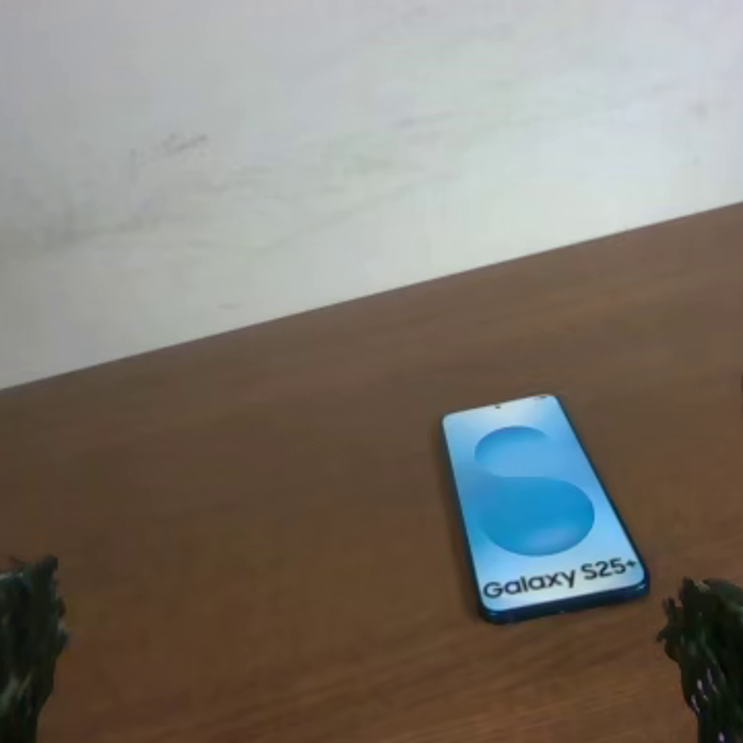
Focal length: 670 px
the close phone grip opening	7.3cm.
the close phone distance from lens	31.3cm.
